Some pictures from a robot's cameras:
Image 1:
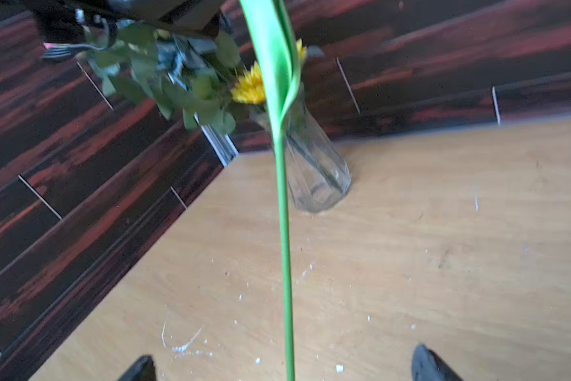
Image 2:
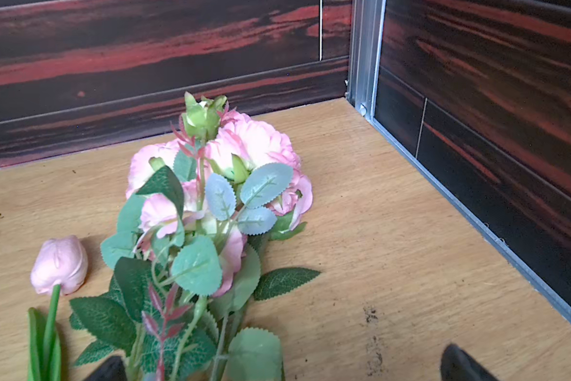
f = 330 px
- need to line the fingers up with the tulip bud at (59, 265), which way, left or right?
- Left.
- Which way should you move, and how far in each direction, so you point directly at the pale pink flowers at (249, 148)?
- Left by 20mm, up by 11mm.
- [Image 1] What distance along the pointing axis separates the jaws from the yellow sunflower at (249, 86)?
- About 399mm.
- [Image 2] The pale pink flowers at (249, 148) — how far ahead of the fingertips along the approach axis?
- About 142mm.
